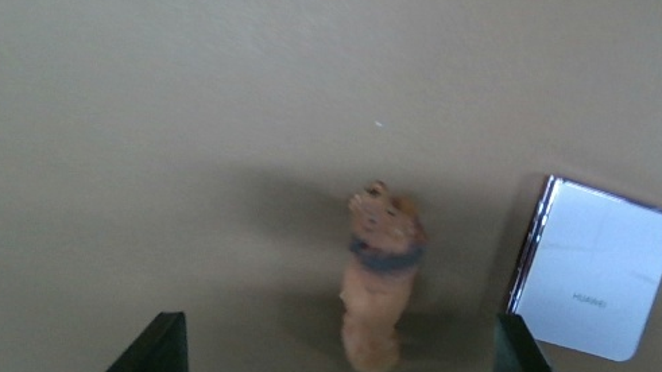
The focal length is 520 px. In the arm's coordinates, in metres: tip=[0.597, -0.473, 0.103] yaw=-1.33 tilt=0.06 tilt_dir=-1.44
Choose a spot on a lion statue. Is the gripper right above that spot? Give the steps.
Lion statue: pixel (379, 290)
Spot straight below the gripper: (342, 227)
Error right in the image ≈ 0.017 m
Error up in the image ≈ -0.023 m
Image right, in the arm's axes = (cos(yaw), sin(yaw)) = (cos(-1.33), sin(-1.33)) = (0.238, -0.971)
Image up, in the arm's axes = (-sin(yaw), cos(yaw)) = (0.971, 0.238)
Move = error right × image right + error up × image up = 0.017 × (0.238, -0.971) + (-0.023) × (0.971, 0.238) = (-0.018, -0.022) m
New position = tip + move = (0.597, -0.473) + (-0.018, -0.022) = (0.579, -0.495) m
Distance to move = √((-0.018)² + (-0.022)²) = 0.028 m
Lined up (within 0.02 m)? 0.028 ≥ 0.02, so no
